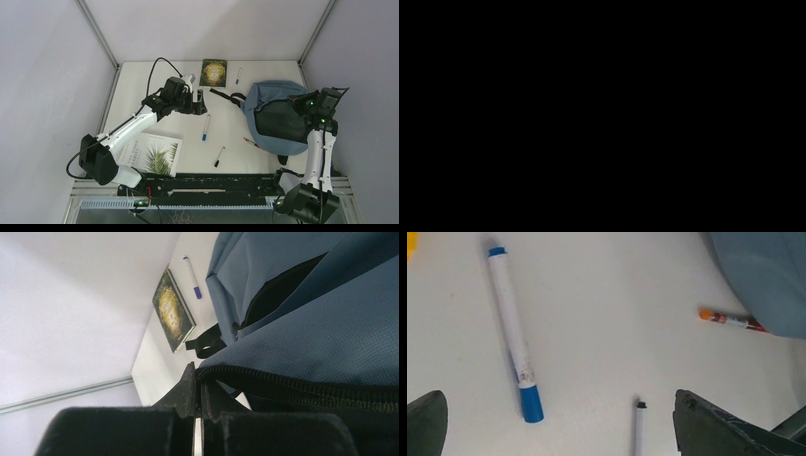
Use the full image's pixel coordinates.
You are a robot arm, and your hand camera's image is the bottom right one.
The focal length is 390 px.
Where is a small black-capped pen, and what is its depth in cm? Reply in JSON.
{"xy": [638, 452], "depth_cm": 37.7}
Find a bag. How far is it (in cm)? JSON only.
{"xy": [758, 251], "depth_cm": 33.7}
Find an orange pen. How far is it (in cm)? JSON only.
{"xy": [731, 319], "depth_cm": 40.4}
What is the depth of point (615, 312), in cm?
35.7
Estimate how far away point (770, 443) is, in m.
0.091
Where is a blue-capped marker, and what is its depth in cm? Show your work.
Position in the image: (513, 332)
Edge pixels: (494, 246), (535, 422)
Apparent size = √((535 − 494)² + (422 − 246)²) = 181 px
Real size ≈ 14.6 cm
Depth = focal length × real size / apparent size = 390 × 14.6 / 181 = 31.5 cm
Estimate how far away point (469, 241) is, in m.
0.301
